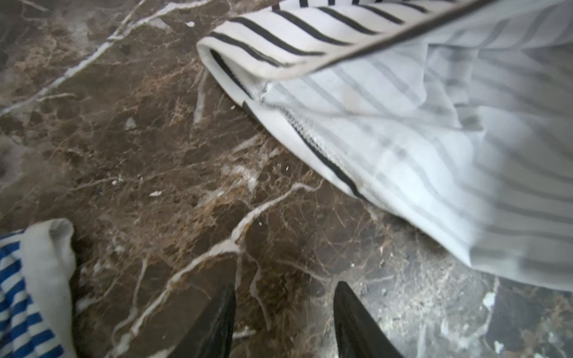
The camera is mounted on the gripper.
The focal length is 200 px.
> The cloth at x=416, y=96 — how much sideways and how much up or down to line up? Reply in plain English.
Move 8.3 cm to the right and 7.4 cm up.
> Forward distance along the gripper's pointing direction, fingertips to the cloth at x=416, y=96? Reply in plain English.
Estimated 7.1 cm.
